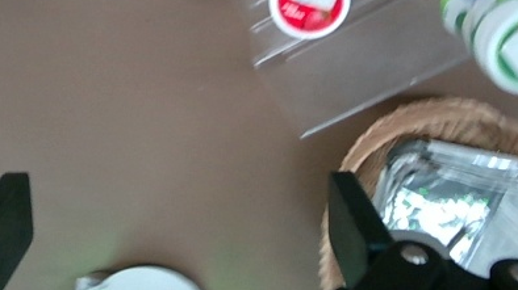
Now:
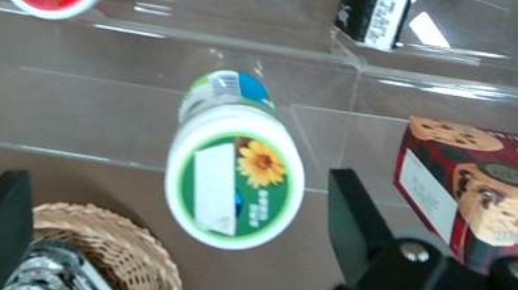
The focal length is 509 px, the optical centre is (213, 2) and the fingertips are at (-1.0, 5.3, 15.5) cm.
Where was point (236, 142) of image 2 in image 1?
out of view
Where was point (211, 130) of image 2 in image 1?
[499, 32]
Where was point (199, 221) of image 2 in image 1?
out of view
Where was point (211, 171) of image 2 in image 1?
[516, 54]
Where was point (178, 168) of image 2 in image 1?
[495, 65]
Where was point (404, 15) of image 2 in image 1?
out of view
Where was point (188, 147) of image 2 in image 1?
[493, 51]
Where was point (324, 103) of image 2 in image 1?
out of view
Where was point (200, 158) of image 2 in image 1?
[504, 51]
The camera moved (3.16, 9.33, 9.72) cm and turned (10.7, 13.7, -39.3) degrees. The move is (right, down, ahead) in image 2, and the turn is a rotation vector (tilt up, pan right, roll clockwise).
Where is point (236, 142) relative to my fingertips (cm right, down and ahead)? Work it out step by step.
Same point in image 1: out of view, so can't triangulate
Estimated depth ≈ 19.5 cm
Right of the camera = (x − centre x) × depth ÷ focal length = (236 − 213) × 19.5 ÷ 509 = 0.9 cm
Down from the camera = (y − centre y) × depth ÷ focal length = (142 − 2) × 19.5 ÷ 509 = 5.4 cm
From the fingertips = (right, down, depth) − fingertips = (0.9, 5.4, 19.5) − (-1.0, 5.3, 15.5) = (1.9, 0.1, 4.0) cm
Between the fingers? no
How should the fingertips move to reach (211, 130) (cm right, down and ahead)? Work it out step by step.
Same point in image 1: (499, 32)
Lens distortion: small
With the camera's turn undone = (499, 32) rotated by (-10.7, -13.7, 39.3) degrees = (266, 249)
Shift in y = 249 − 130 = 119 px
Pixels from centre = 249 − 2 = 247 px
Depth = (focal length × move down − pixels from centre × move ahead) ÷ shift = (509 × 9.33 − 247 × 9.72) ÷ 119 = (4748.97 − 2400.84) ÷ 119 = 2348.13 ÷ 119 = 19.7 cm
Right of the camera = (x − centre x) × depth ÷ focal length = (211 − 213) × 19.7 ÷ 509 = -0.1 cm
Down from the camera = (y − centre y) × depth ÷ focal length = (130 − 2) × 19.7 ÷ 509 = 5.0 cm
From the fingertips = (right, down, depth) − fingertips = (-0.1, 5.0, 19.7) − (-1.0, 5.3, 15.5) = (0.9, -0.3, 4.2) cm
Between the fingers? no
